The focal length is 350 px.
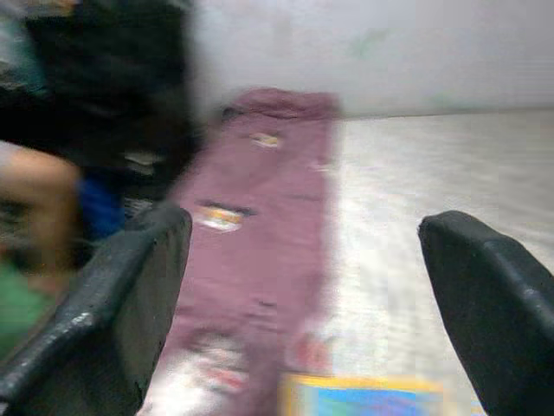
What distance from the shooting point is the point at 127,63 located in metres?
1.025

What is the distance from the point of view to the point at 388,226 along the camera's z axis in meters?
0.809

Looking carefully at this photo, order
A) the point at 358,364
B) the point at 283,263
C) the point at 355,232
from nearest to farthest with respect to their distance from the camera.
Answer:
the point at 358,364
the point at 283,263
the point at 355,232

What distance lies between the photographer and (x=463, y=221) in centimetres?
9.0

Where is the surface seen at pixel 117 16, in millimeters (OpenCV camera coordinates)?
(-444, -521, 983)

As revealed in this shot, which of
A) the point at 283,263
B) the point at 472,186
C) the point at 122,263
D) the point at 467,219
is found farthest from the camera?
the point at 472,186

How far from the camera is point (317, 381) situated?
0.494 meters

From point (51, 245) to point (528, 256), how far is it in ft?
3.847

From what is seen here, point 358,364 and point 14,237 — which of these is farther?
point 14,237

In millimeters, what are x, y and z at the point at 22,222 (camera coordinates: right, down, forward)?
(-700, 51, 970)

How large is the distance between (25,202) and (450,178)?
113.8 centimetres

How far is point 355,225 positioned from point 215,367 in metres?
0.467

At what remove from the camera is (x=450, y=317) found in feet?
0.290

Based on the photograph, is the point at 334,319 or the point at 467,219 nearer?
the point at 467,219

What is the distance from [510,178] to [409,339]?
25.34 inches

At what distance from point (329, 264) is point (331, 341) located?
18.2 centimetres

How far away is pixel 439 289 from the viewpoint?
0.309ft

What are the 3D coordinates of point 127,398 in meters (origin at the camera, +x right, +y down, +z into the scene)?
(-0.028, 0.037, 0.067)

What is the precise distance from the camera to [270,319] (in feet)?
1.884

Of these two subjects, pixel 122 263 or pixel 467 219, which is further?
pixel 467 219

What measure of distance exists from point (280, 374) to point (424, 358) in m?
0.217

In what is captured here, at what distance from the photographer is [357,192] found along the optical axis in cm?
94.0

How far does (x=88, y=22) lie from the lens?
0.985m
